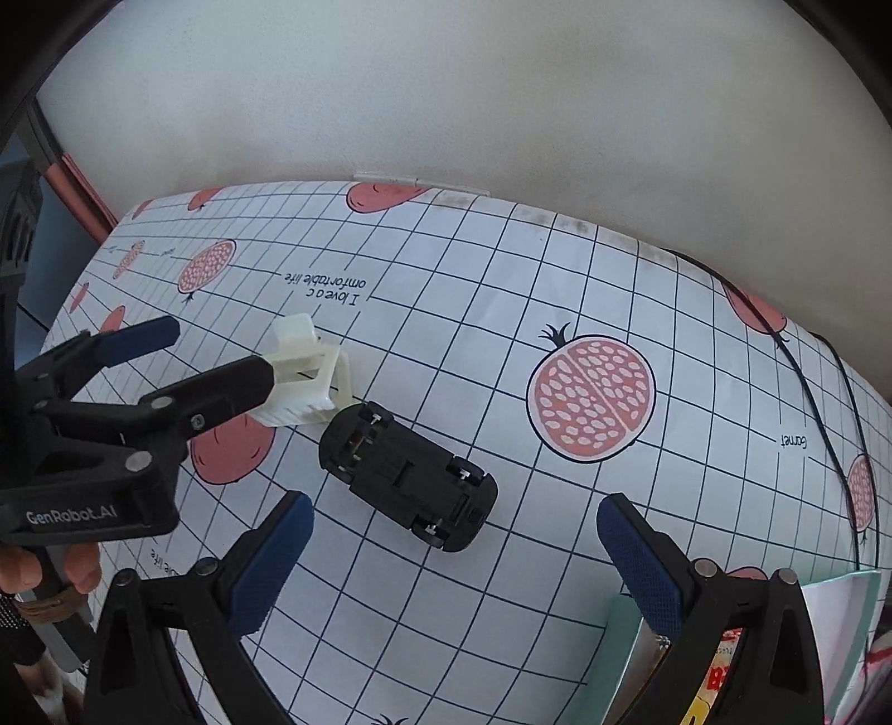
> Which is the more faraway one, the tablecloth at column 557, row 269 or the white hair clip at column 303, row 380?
The tablecloth.
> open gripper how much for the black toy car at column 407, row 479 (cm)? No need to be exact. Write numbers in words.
Three centimetres.
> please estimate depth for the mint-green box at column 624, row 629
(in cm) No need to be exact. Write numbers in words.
Ten centimetres.
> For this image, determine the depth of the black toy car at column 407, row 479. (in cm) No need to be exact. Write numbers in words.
Twelve centimetres.
